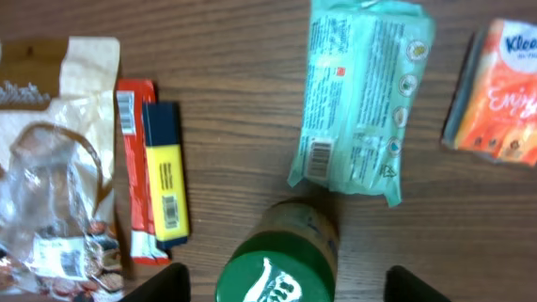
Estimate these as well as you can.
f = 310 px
Input: After a left-right mirror of this image, would the orange packet at (525, 55) sit in the right or left half?
Output: Left
Input: Coming at the orange packet at (525, 55) from the side nearest the gripper: is that from the left or right in the image?
Output: Left
